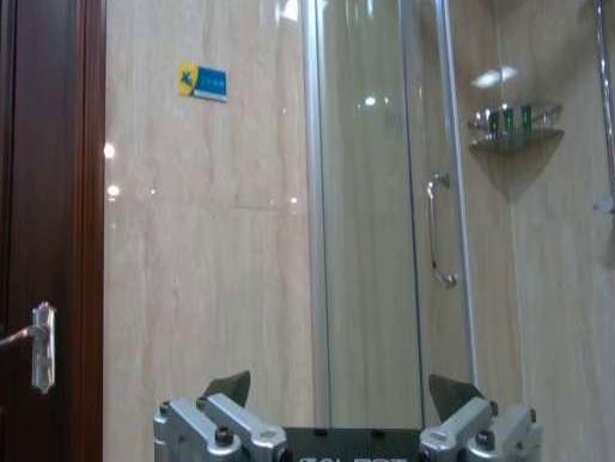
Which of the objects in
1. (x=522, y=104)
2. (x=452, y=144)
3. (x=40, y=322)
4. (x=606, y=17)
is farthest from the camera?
(x=522, y=104)

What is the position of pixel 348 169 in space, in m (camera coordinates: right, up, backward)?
(0.112, 0.124, -1.052)

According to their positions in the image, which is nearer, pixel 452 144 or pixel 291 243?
pixel 452 144

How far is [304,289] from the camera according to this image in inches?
41.37

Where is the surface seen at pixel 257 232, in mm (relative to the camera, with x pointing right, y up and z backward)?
(-128, -4, -1018)

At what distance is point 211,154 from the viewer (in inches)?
39.18

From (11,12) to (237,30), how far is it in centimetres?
51.5

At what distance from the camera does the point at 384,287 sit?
834mm

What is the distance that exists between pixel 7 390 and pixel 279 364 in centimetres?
59.3

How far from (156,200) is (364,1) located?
638mm

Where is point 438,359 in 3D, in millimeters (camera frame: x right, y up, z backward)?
(237, -175, -688)

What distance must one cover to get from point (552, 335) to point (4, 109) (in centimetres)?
162.2

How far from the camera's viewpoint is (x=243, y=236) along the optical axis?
3.283 ft

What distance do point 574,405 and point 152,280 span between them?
1281 millimetres

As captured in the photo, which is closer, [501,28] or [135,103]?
[135,103]

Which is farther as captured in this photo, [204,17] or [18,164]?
[204,17]

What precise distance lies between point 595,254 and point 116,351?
1369 mm

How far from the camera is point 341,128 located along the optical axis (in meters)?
1.086

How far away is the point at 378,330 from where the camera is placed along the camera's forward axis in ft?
2.779

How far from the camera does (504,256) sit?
1.393m

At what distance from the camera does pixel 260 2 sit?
110.1 centimetres

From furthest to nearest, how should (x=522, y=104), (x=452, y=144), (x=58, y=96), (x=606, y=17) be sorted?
(x=522, y=104), (x=606, y=17), (x=58, y=96), (x=452, y=144)

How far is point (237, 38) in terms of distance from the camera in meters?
1.063
